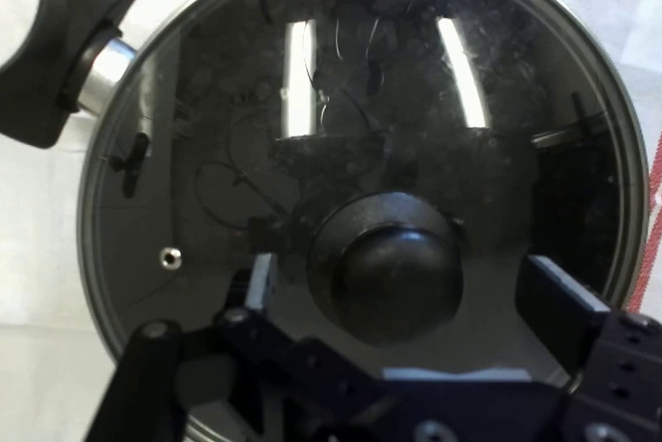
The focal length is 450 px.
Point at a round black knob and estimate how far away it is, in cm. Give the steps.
Position in the image: (398, 274)
Edge pixels: (331, 291), (461, 276)
Span in pixels = √((461 - 331)² + (291 - 276)²) = 131 px
Real span ≈ 4.3 cm
Distance = focal length × real span / span in pixels = 450 × 4.3 / 131 = 14.8 cm
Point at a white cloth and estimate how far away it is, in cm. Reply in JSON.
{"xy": [14, 364], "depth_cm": 34.1}
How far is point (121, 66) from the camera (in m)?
0.20
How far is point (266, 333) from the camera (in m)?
0.11
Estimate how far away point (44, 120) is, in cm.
20.1
